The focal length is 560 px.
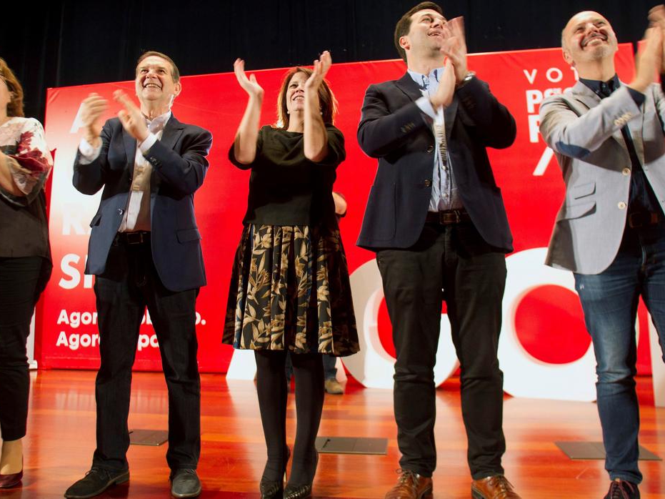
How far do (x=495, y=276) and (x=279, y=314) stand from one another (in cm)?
70

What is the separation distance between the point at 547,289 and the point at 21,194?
3473 mm

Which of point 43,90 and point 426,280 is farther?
point 43,90

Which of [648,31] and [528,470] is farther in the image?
[528,470]

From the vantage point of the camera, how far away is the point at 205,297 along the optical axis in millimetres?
4575

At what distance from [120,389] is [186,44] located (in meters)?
4.33

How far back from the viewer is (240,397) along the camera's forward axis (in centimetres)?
370

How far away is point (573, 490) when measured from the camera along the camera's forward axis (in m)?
1.98

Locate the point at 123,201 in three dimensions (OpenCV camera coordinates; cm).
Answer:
(-75, -17, 198)

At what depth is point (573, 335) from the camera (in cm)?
407

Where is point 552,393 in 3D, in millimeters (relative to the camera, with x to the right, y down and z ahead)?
(1451, 952, 3757)

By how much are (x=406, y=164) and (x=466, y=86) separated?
12.0 inches

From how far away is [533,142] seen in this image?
428 cm

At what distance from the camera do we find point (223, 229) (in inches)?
181

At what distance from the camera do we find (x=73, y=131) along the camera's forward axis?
15.9ft

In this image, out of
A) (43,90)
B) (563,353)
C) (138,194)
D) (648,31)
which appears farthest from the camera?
(43,90)

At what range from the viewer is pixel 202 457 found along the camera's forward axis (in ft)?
7.81

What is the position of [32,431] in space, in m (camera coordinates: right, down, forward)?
(-1.51, 0.91, 2.76)

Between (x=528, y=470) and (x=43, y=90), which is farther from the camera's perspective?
(x=43, y=90)

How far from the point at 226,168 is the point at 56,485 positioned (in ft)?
10.0

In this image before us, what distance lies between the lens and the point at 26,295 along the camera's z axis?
2.04 m

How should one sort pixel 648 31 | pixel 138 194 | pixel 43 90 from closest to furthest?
pixel 648 31, pixel 138 194, pixel 43 90

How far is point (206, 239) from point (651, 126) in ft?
11.5
